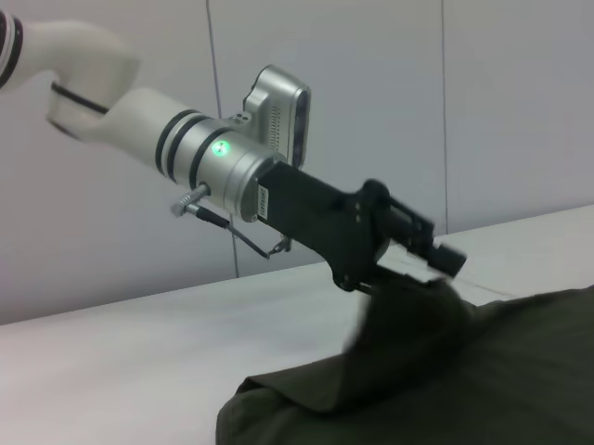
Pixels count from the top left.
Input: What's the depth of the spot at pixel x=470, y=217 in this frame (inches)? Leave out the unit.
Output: 41.1
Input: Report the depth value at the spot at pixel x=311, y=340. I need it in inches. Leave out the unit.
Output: 22.1
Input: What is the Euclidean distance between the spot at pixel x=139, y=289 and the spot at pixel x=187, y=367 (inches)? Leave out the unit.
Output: 12.5
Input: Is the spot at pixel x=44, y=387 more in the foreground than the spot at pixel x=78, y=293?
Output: Yep.
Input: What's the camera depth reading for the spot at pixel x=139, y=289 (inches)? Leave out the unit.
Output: 31.8
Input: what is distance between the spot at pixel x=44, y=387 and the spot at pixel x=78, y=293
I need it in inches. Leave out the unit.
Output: 11.2
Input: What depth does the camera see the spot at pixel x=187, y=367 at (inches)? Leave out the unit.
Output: 20.5
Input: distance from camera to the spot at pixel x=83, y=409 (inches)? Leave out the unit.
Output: 18.0
